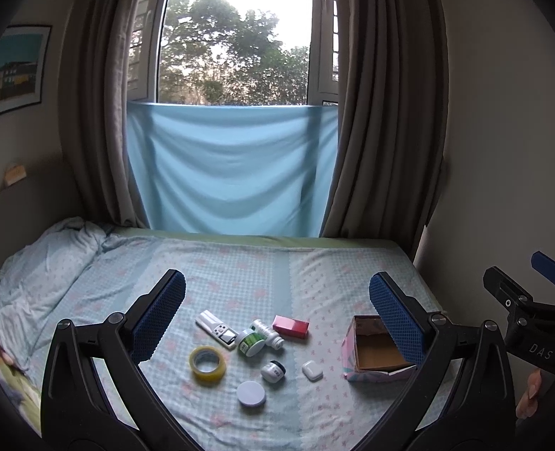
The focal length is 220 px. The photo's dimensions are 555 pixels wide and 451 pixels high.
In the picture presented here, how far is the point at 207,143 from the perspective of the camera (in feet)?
3.50

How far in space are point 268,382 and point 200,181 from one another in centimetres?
104.1

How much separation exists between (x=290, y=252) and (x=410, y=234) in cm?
67.1

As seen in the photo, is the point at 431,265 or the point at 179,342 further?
the point at 431,265

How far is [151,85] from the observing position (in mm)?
898

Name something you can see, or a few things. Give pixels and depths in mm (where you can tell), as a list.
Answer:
- blue cloth [228,170]: 1137 mm
- yellow tape roll [208,364]: 503 mm
- small black-and-white jar [273,370]: 469 mm
- red box [291,326]: 605 mm
- rumpled blanket [40,263]
- round white lid [252,393]: 413 mm

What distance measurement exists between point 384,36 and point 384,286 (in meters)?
1.06

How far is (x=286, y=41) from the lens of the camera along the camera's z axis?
0.85 m

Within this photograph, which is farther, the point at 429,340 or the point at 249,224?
the point at 249,224

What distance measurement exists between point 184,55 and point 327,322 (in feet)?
4.73

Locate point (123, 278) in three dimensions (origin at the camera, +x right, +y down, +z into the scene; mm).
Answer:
(-634, 232, 728)

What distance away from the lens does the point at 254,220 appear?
1274 mm

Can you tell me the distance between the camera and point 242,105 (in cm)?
101.7

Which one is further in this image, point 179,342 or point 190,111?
point 190,111

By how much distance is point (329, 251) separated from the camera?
3.148ft

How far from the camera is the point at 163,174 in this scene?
114.3 centimetres

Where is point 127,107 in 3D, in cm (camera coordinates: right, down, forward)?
(-88.3, -67.0, 91.6)

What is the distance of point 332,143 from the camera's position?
1.07 m
